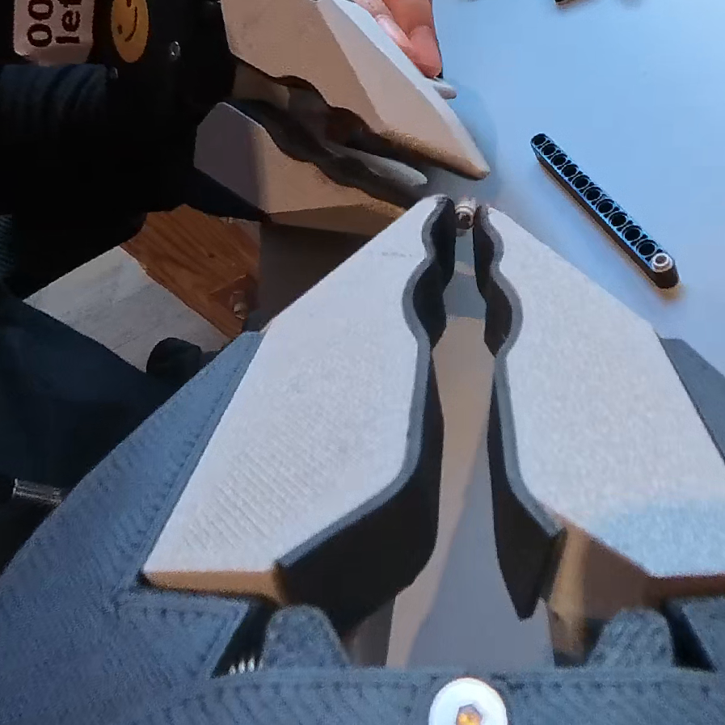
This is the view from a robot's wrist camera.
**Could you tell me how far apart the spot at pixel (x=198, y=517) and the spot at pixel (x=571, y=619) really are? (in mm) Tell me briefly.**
43 mm or so.

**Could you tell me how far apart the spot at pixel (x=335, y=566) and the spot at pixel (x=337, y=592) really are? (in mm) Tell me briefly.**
3 mm or so.

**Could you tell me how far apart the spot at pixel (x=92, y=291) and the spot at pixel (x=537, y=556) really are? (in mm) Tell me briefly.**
1992 mm or so.

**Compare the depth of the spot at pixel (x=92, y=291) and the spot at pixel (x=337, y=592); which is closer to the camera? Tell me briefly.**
Pretty sure it's the spot at pixel (x=337, y=592).

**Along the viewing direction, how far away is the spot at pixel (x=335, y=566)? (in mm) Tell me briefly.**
Depth: 71 mm.

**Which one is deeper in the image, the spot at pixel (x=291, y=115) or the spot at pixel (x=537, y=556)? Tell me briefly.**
It would be the spot at pixel (x=291, y=115).

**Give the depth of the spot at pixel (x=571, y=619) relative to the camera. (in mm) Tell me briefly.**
Approximately 76 mm.

